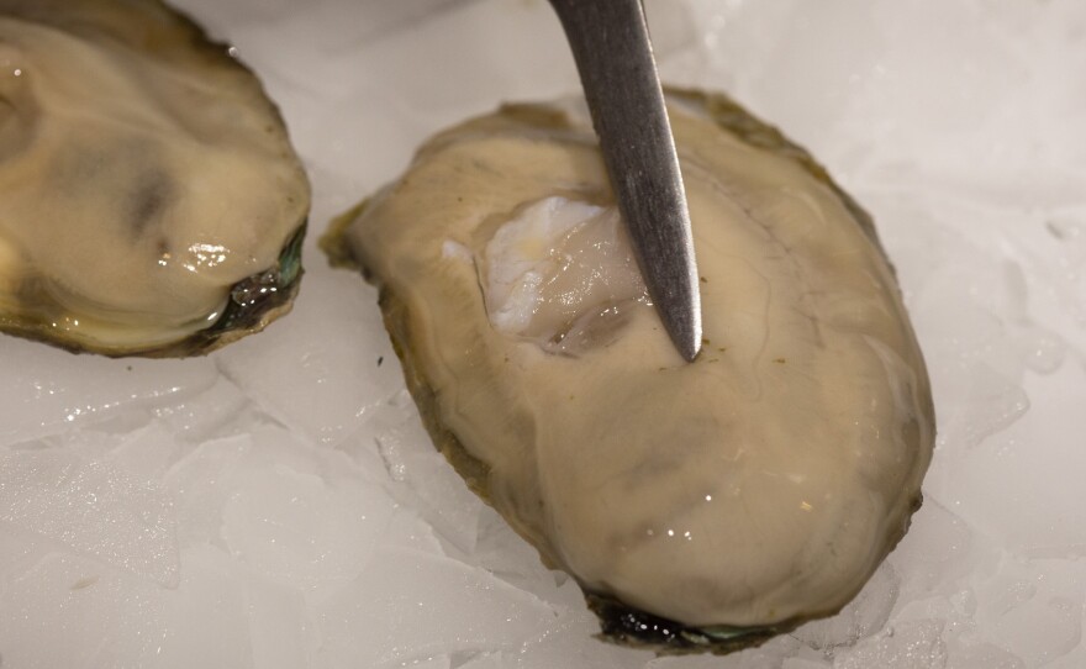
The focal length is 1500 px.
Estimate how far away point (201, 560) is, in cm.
21.0
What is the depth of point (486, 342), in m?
0.20
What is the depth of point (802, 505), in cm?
18.4
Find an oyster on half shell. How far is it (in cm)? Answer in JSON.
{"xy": [615, 393], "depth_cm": 19.2}
